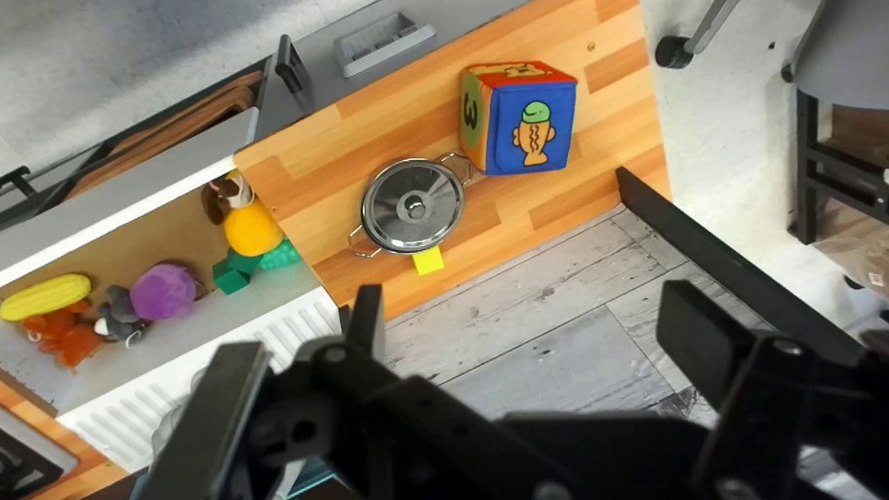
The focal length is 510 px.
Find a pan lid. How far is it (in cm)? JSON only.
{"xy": [412, 207], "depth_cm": 50.2}
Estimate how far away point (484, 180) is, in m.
0.516
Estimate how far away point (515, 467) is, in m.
0.074
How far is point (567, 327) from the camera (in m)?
0.469
